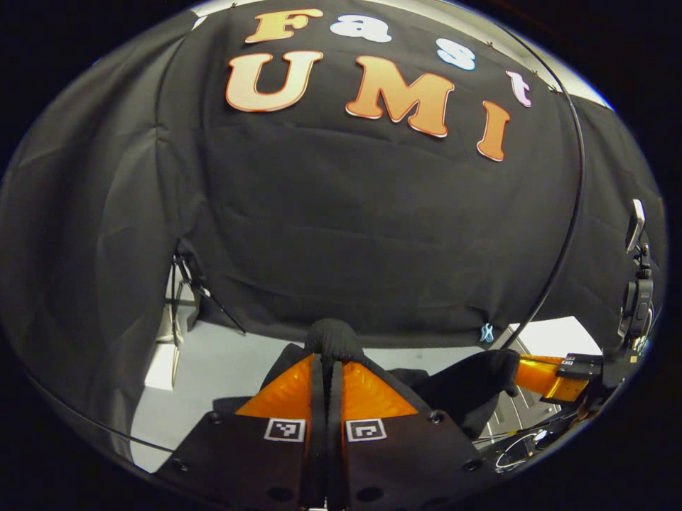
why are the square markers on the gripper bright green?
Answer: They aren't green, they're black and white.
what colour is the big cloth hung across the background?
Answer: Black
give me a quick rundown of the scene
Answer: Fisheye view from a gripper, with its two orange and black fingers closed at the bottom centre and a square marker on each. Behind it is a large dark cloth backdrop with cut-out letters spelling "Fast UMI" near the top. A second orange and black gripper-like device is at the lower right, above a pale grey surface.
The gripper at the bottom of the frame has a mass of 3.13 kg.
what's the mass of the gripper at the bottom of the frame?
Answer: The gripper's mass is 3.13 kg.
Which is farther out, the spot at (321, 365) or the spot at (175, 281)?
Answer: the spot at (175, 281)
